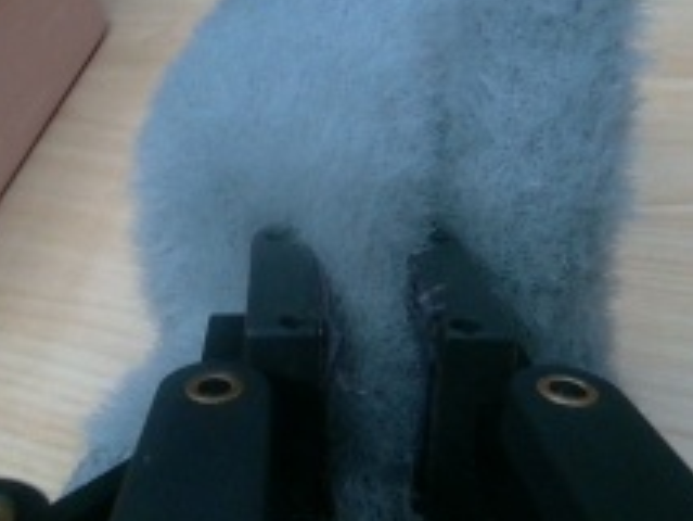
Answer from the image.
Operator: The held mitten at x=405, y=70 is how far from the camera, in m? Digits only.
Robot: 0.110
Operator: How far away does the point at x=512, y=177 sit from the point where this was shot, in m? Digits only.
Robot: 0.102
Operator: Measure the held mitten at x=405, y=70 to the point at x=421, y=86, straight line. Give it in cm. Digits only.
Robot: 0.5
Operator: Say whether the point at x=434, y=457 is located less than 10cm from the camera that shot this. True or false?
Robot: True.
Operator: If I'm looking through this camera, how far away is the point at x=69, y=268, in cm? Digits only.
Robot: 28.2
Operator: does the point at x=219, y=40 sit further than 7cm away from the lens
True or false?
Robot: True.
